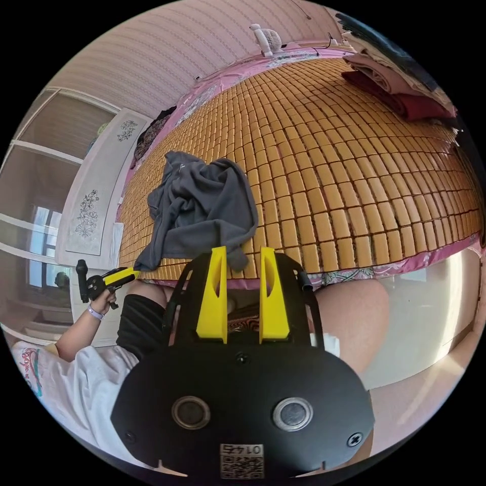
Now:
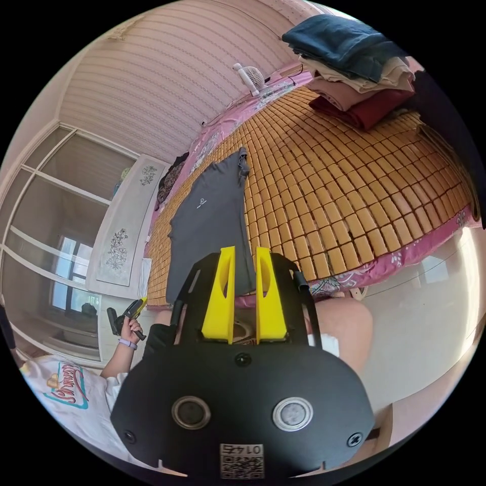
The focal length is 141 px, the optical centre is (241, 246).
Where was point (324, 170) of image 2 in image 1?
[364, 140]
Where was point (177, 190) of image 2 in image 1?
[158, 144]
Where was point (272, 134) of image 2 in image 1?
[291, 89]
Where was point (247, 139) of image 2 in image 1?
[256, 90]
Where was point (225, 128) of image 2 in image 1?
[225, 81]
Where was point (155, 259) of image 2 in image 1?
[127, 224]
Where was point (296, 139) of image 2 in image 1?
[326, 100]
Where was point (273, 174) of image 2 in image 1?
[296, 128]
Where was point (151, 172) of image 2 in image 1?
[131, 127]
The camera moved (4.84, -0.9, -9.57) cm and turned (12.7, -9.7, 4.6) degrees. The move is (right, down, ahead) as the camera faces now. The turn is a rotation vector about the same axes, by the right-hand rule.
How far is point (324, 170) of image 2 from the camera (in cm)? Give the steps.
Match in image 1: (364, 140)
Lens distortion: too large to triangulate
Depth ≈ 24.1 cm
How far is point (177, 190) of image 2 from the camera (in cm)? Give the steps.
Match in image 1: (158, 144)
Lens distortion: too large to triangulate
Depth ≈ 100.6 cm
